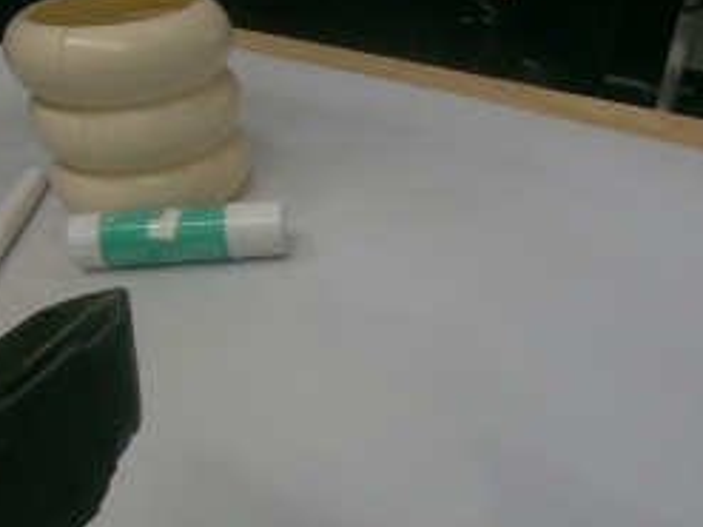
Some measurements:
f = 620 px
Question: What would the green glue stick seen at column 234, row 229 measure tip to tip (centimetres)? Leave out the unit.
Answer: 9.6

